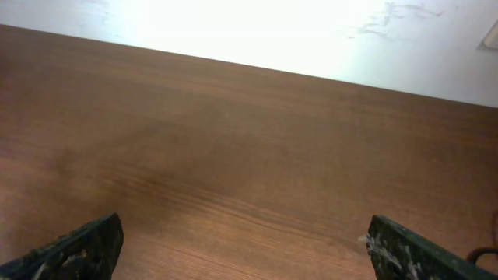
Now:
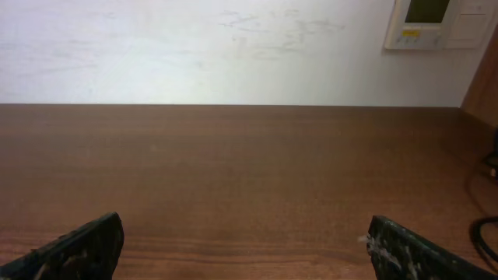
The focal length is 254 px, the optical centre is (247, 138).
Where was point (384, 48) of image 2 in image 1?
[482, 44]
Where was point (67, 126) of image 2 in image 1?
[161, 78]
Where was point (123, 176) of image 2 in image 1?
[203, 138]
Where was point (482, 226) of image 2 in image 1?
[482, 255]
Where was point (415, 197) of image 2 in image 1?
[436, 212]
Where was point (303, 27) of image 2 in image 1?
[392, 10]
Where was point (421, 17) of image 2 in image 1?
out of view
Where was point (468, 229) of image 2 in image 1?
[468, 254]
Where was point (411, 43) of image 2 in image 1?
out of view
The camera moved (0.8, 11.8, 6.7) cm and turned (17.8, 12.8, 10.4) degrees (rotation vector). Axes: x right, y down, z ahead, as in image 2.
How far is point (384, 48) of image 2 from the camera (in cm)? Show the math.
Match in image 1: (482, 44)
Lens distortion: small
With the camera's turn undone = (482, 44) rotated by (-17.8, -12.8, -10.4) degrees = (372, 106)
Disparity in y = 106 - 48 = 58 px
Pixels from centre = 106 - 138 = -32 px
Depth = (focal length * move down - pixels from centre * move ahead) / disparity = (254 * 11.8 - (-32) * 6.7) / 58 = (2997.2 - (-214.4)) / 58 = 3211.6 / 58 = 55.4 cm
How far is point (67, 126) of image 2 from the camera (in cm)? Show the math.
Match in image 1: (161, 78)
Lens distortion: small
With the camera's turn undone = (161, 78) rotated by (-17.8, -12.8, -10.4) degrees = (90, 179)
Disparity in y = 179 - 126 = 53 px
Pixels from centre = 179 - 138 = 41 px
Depth = (focal length * move down - pixels from centre * move ahead) / disparity = (254 * 11.8 - 41 * 6.7) / 53 = (2997.2 - 274.7) / 53 = 2722.5 / 53 = 51.4 cm
